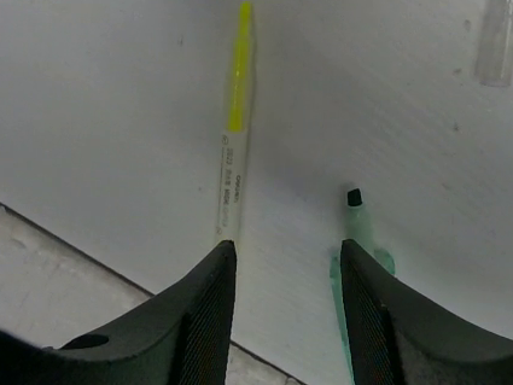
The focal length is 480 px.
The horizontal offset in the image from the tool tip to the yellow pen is two centimetres to the left.
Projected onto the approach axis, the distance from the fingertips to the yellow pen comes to five centimetres.
